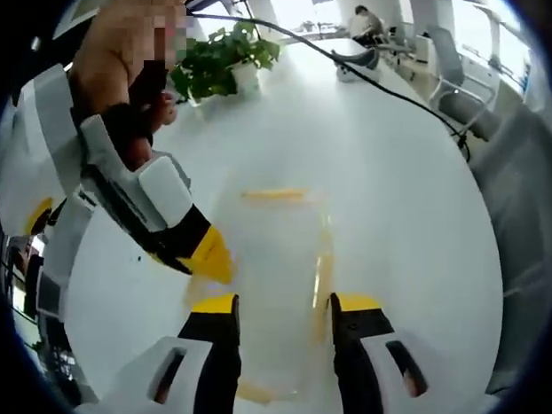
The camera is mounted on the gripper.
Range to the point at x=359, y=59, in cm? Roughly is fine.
45 cm
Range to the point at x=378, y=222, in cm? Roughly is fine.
20 cm
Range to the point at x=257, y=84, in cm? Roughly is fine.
50 cm
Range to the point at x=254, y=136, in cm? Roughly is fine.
37 cm
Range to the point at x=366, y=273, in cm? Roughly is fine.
17 cm
